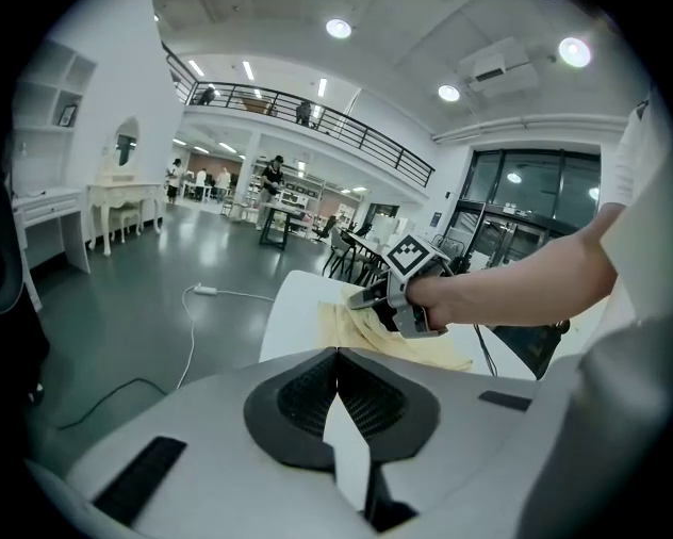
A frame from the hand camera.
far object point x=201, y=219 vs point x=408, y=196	point x=408, y=196
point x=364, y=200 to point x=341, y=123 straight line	3.81 m
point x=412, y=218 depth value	5.32 m
